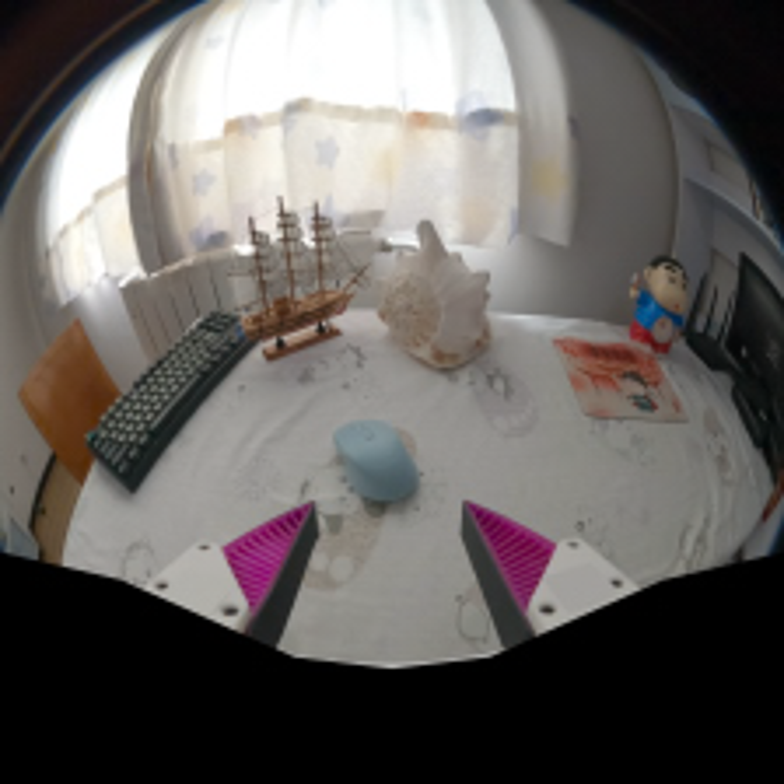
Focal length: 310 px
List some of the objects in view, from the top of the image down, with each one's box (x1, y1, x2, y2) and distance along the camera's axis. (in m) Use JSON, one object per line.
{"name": "wooden model ship", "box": [238, 200, 368, 360], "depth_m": 0.418}
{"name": "white conch shell", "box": [378, 220, 490, 368], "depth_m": 0.398}
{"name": "black keyboard", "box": [88, 312, 256, 490], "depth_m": 0.414}
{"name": "red illustrated booklet", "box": [553, 340, 690, 424], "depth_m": 0.406}
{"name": "blue computer mouse", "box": [332, 420, 420, 504], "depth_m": 0.267}

